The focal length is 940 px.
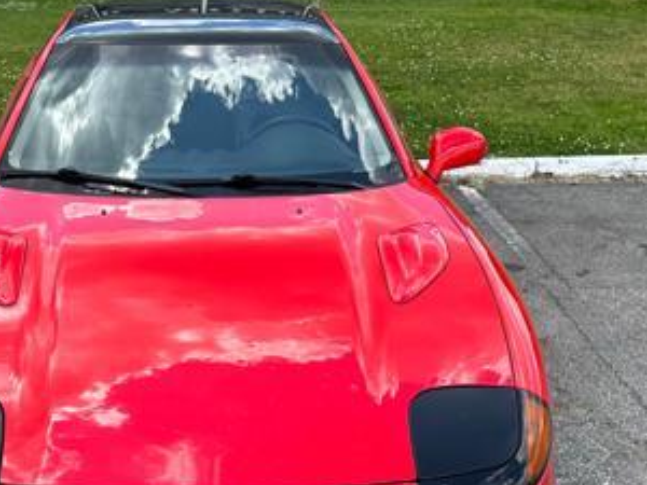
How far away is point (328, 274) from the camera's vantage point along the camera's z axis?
2.67 metres

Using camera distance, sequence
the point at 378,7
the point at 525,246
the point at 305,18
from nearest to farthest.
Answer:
the point at 305,18
the point at 525,246
the point at 378,7

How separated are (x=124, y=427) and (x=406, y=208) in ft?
4.38

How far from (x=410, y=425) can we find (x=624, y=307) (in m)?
2.88

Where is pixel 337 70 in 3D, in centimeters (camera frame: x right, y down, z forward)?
(5, -66, 367)

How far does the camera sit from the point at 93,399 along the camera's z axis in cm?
221

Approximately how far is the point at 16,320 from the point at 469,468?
3.97 ft

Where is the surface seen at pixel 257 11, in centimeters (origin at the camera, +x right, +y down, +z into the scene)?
(-28, -98, 400)

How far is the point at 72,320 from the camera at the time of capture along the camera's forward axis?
7.98ft

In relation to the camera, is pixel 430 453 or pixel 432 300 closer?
pixel 430 453

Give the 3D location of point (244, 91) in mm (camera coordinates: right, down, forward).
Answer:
(-292, -554, 3464)

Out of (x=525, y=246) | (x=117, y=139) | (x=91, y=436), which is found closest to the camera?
(x=91, y=436)

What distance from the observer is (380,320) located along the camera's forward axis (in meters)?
2.55

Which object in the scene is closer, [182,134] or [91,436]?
[91,436]

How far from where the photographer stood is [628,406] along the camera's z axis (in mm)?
3925

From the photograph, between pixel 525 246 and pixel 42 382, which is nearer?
pixel 42 382

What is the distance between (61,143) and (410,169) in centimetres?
124

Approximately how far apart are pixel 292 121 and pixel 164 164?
506 millimetres

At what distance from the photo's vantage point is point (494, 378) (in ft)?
8.08

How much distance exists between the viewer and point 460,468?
2222 mm

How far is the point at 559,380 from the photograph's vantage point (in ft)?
13.4

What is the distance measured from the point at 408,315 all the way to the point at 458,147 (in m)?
1.29

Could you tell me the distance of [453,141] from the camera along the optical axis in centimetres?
374
